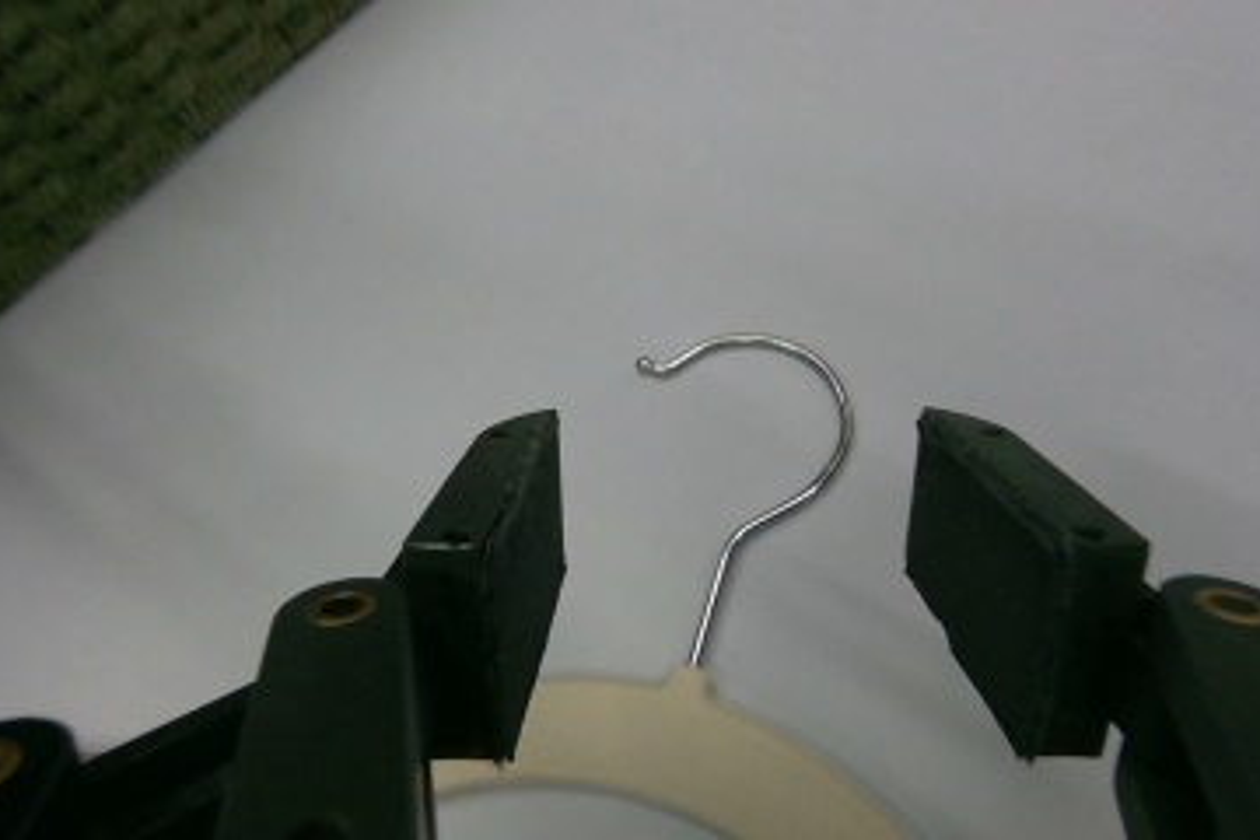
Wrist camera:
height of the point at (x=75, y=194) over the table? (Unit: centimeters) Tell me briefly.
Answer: Its height is 1.5 cm.
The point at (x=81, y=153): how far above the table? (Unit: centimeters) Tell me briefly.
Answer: It's 2.3 cm up.
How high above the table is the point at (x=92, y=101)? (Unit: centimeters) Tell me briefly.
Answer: It's 3.2 cm up.
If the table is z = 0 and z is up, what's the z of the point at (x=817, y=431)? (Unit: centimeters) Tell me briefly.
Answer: Its height is 0.0 cm.
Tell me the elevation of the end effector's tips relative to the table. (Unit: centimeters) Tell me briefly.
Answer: I'd estimate 4.7 cm.
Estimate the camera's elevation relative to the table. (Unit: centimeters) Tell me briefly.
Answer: The camera is at 14.7 cm.
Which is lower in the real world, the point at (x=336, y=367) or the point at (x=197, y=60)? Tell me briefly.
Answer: The point at (x=336, y=367) is lower.
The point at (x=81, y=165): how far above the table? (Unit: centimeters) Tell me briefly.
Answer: Its height is 2.1 cm.
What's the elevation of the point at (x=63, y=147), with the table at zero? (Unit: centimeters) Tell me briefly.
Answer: It's 2.7 cm up.
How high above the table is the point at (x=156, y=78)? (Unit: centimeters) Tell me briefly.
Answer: Its height is 2.6 cm.
